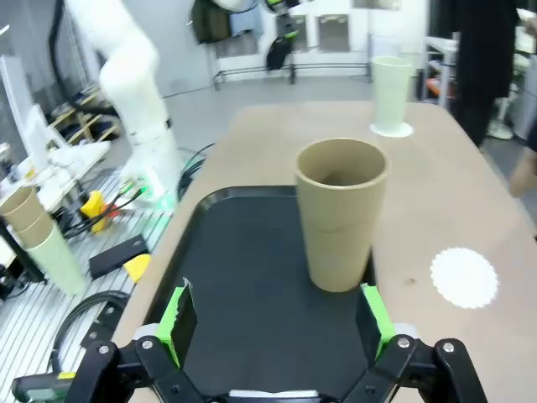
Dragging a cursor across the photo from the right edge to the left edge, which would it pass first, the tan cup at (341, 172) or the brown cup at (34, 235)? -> the tan cup
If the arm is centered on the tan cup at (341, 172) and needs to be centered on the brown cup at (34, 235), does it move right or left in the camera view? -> left
